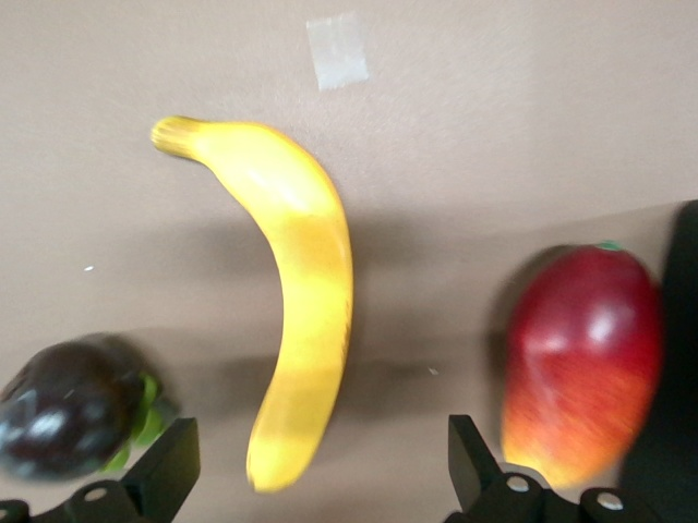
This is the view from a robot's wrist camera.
### When the long curved yellow banana is moved to the red fruit at pixel (585, 329), does it go right or left in the photo? Answer in JSON.
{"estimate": "right"}

### Moving the red fruit at pixel (585, 329) toward the long curved yellow banana: up or down, as seen in the picture? Answer in JSON.
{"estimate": "up"}

